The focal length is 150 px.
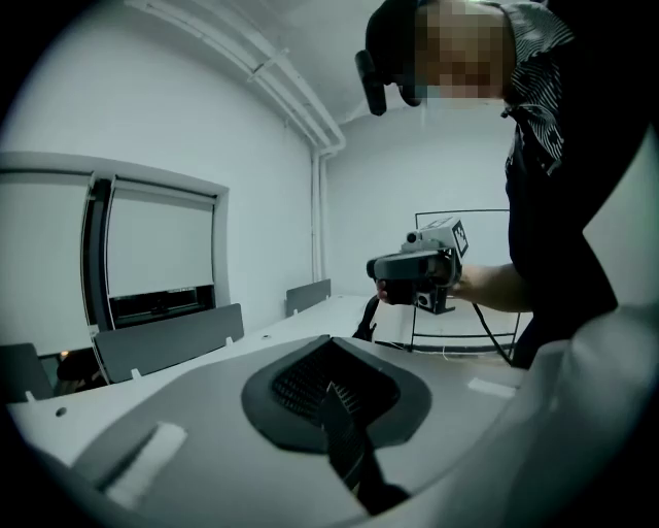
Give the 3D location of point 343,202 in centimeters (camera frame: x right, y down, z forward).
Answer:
(19.5, -80.3, 209.0)

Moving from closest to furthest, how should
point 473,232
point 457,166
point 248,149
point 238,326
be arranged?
point 238,326, point 248,149, point 473,232, point 457,166

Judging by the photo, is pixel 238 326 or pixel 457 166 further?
pixel 457 166

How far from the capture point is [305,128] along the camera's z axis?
5.069 feet

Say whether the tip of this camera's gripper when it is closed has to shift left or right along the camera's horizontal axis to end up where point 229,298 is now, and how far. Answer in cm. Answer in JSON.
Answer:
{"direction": "left", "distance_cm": 69.1}

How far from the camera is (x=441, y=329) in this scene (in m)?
1.550

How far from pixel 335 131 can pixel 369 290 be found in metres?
2.080

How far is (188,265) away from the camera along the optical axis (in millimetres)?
836

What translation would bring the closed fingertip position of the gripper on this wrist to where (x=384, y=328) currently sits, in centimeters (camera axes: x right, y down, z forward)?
(69.9, 82.4, 172.8)

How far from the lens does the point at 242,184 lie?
1039mm

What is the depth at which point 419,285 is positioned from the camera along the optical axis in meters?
0.216

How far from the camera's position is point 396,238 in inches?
71.70

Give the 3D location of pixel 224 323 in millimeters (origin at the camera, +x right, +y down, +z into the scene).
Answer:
(-637, 386, 807)

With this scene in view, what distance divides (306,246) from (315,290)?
0.514m

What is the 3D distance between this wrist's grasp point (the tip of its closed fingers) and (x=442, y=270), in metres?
0.177

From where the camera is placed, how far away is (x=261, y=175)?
1196 mm

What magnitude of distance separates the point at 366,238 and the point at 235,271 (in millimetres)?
1545

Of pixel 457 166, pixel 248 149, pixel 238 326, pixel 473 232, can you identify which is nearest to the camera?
pixel 238 326

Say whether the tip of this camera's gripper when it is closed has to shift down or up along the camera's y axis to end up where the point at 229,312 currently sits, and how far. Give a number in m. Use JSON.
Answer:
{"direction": "down", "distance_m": 0.274}

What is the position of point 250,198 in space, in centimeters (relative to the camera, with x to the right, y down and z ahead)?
(-62.8, -49.3, 111.9)

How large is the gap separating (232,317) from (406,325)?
1.850 m

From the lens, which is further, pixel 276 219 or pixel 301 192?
pixel 301 192

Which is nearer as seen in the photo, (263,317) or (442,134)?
(263,317)

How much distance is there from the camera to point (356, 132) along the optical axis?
1.979 metres

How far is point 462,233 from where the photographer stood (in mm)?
198

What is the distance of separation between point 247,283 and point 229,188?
70.6cm

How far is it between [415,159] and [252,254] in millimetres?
2200
